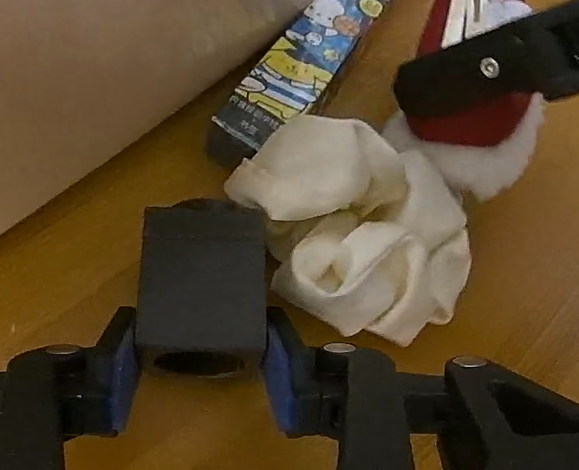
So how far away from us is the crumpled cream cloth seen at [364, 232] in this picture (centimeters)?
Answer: 16.4 cm
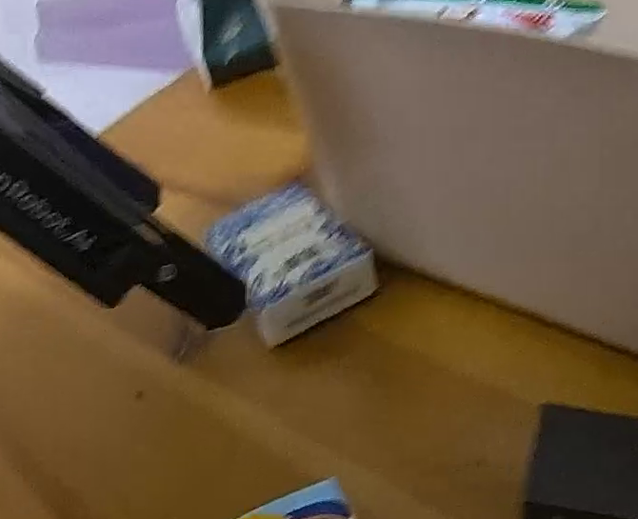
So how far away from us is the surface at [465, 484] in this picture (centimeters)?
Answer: 20.5 cm
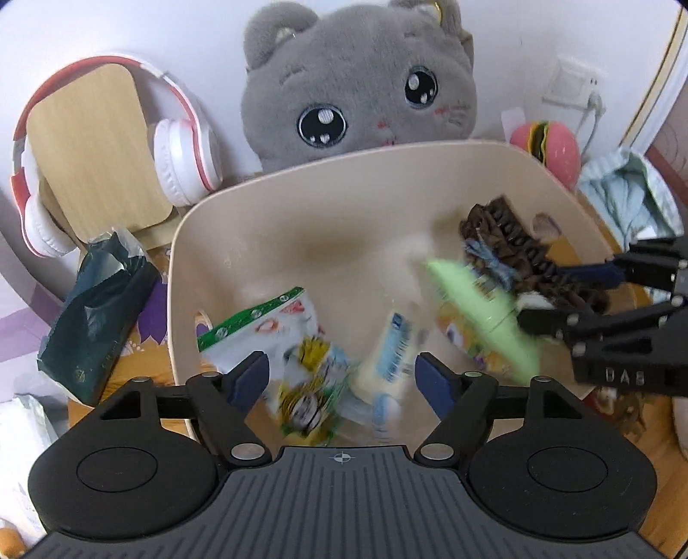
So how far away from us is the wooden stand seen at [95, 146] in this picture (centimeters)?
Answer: 21.1 cm
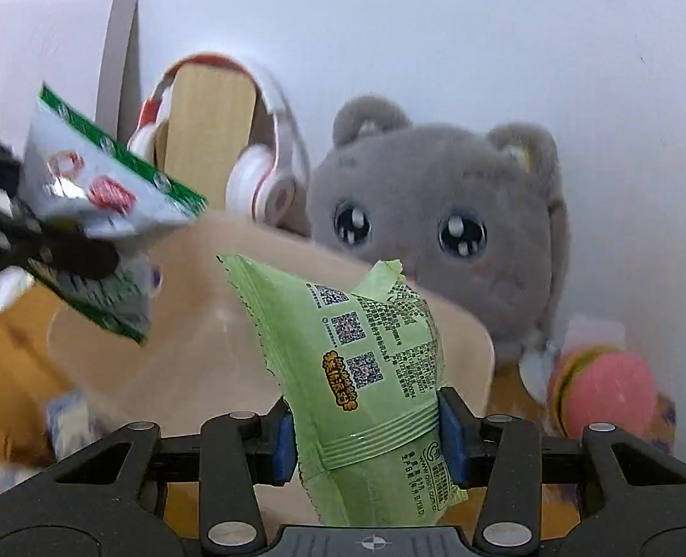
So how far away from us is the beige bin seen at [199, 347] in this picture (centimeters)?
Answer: 42.7 cm
